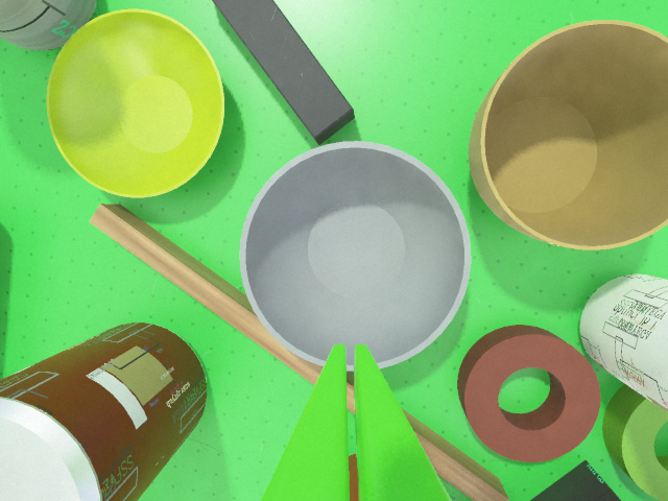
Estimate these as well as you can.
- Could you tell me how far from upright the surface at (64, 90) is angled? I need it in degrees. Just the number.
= 35
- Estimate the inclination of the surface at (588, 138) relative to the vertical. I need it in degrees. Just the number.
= 90
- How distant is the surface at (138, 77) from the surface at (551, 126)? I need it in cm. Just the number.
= 21.3
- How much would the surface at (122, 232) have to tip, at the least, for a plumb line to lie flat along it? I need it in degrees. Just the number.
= 90
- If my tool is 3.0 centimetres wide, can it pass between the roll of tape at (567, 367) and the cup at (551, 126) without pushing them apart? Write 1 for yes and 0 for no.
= 1
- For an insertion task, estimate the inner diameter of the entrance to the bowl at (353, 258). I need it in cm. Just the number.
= 9.5
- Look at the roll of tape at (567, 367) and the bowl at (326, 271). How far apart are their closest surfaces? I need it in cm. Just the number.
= 3.4
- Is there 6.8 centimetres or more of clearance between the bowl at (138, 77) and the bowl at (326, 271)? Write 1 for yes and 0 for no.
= 0
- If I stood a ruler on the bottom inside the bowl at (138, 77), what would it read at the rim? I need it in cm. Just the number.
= 2.3
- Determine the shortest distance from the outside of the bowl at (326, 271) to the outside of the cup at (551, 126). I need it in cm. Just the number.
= 1.1
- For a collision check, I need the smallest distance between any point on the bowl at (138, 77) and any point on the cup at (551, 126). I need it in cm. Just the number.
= 11.4
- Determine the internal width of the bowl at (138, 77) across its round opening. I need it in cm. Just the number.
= 8.6
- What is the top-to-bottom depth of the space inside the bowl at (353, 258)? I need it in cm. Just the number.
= 4.3
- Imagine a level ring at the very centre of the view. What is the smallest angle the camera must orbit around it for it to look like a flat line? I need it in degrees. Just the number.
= 83
